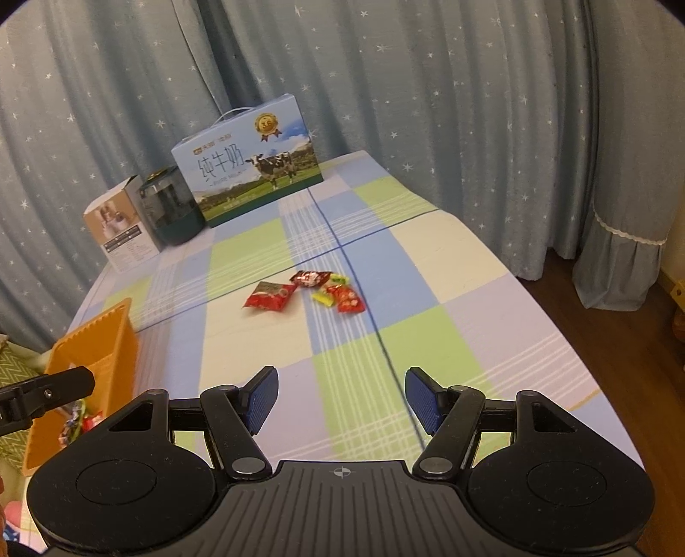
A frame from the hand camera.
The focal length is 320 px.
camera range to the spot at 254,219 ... 633 mm
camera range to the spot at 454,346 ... 301 mm
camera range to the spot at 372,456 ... 246 mm
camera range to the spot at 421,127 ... 823 mm
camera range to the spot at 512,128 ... 867 mm
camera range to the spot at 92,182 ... 684 mm
